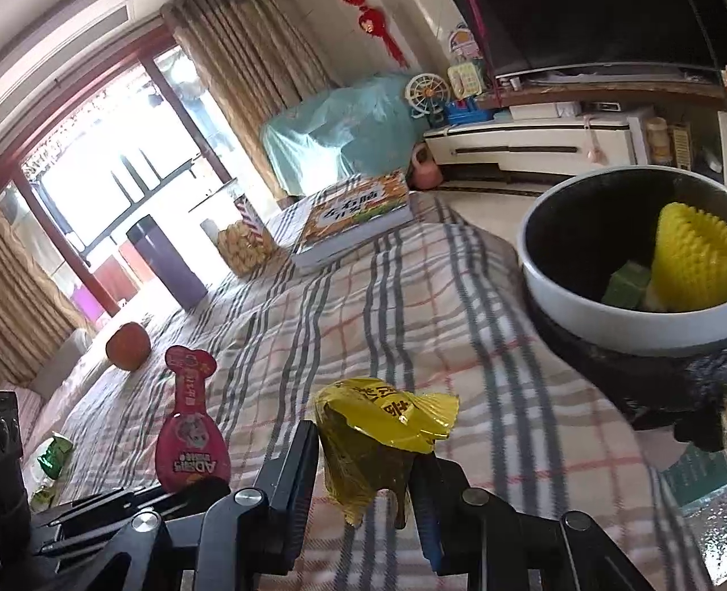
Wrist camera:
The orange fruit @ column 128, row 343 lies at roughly 20.4 inches from the camera.
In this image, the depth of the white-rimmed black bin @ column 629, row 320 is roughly 5.4 inches.
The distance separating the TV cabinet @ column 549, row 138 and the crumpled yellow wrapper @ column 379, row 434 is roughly 58.6 inches.
